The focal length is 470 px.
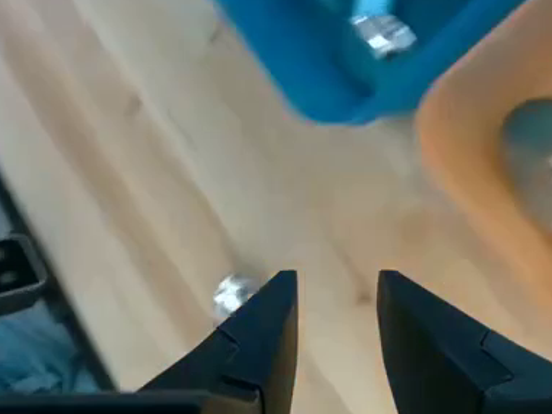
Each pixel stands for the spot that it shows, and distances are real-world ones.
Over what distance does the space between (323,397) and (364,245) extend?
8.0 cm

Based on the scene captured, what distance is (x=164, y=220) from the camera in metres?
0.277

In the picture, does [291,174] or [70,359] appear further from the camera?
[70,359]

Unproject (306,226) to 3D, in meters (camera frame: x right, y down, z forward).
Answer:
(0.015, 0.010, 0.228)

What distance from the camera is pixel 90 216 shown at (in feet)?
1.018

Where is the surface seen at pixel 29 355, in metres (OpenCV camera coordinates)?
(-0.179, 0.108, 0.352)

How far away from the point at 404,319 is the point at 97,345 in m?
0.278

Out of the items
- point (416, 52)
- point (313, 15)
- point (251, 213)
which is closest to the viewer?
point (416, 52)

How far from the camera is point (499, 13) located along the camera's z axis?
17.4cm

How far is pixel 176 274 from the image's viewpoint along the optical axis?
274mm

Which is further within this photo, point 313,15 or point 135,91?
point 135,91

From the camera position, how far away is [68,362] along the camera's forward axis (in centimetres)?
33.3

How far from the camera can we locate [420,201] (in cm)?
19.8

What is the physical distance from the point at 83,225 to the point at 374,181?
0.656 ft

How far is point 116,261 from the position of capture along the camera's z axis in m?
0.300

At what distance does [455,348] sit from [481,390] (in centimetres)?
1.0

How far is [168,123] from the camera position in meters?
0.270

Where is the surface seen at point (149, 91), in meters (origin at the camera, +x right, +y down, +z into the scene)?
(-0.071, -0.066, 0.277)

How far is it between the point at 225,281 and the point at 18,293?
14.8 cm

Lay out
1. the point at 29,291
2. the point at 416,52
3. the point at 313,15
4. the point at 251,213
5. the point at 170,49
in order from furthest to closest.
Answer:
the point at 29,291
the point at 170,49
the point at 251,213
the point at 313,15
the point at 416,52

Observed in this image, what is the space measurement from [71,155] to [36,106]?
1.93 inches

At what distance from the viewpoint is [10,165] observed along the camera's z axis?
13.87 inches

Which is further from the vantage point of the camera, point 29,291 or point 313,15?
point 29,291
